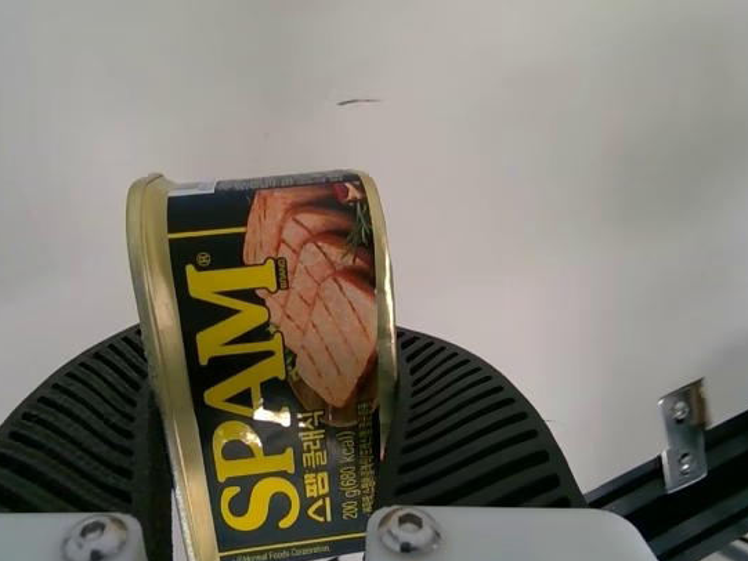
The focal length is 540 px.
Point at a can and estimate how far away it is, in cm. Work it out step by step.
Pixel: (262, 277)
Edges: (247, 179), (306, 559)
Span in pixels = √((306 - 247)² + (559 - 179)²) = 385 px
True span ≈ 8.0 cm
Distance from the camera = focal length × true span / span in pixels = 540 × 8.0 / 385 = 11.2 cm
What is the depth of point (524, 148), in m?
0.314
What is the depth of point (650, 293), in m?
0.350
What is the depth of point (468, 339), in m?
0.321
